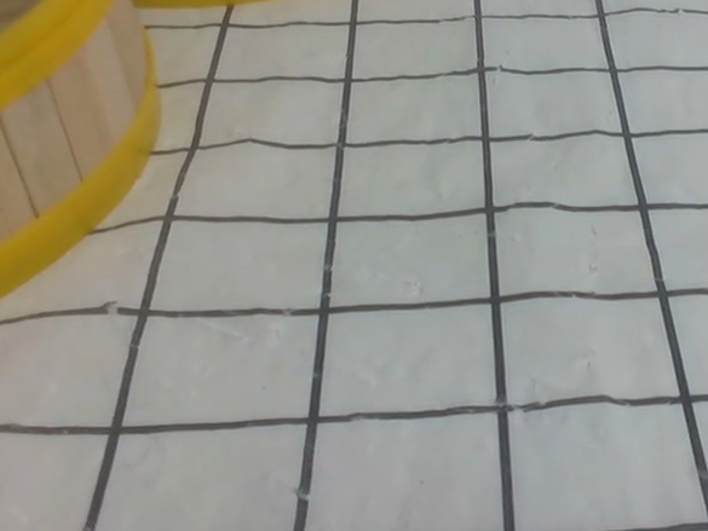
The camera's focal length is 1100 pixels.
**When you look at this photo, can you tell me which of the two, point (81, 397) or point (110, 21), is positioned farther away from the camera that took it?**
point (110, 21)

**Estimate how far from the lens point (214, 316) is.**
12.4 inches

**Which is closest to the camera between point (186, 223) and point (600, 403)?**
point (600, 403)

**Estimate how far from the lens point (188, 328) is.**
12.2 inches

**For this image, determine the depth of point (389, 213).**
13.3 inches

